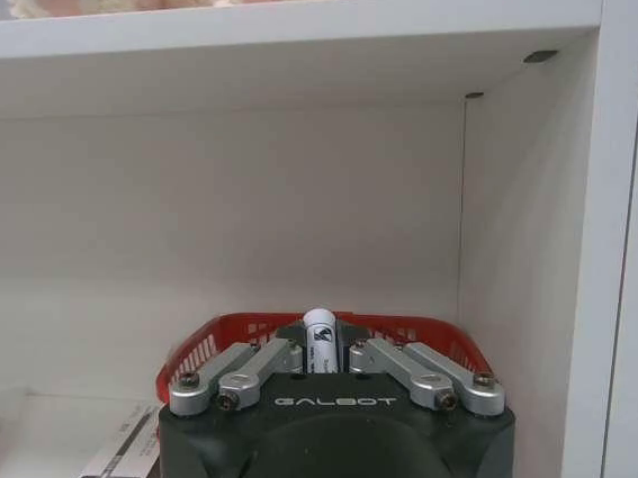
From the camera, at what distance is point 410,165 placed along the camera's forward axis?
17.03 inches

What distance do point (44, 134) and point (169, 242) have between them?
0.584ft

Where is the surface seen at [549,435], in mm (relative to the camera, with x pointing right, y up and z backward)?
(120, -103, -236)

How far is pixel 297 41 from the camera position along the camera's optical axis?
19.9 centimetres

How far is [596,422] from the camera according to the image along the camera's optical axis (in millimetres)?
216

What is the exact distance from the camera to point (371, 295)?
1.507 feet

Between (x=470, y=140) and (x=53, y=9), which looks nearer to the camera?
(x=53, y=9)

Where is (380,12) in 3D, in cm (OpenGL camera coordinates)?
(2.7, 9.9, -19.2)

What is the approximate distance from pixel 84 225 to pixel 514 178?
425 mm

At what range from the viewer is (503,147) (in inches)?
12.30

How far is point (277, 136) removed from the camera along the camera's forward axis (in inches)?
17.19

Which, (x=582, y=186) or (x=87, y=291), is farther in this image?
(x=87, y=291)

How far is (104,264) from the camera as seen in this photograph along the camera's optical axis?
47.7 cm

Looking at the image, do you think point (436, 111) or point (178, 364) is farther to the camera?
point (436, 111)

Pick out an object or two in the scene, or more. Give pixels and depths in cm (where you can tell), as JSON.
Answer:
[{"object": "small white tube", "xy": [320, 328]}, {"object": "red basket", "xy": [203, 343], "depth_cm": 41.2}]

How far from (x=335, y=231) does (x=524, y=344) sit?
219 millimetres

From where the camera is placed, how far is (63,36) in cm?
20.5

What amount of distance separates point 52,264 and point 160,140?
0.194m
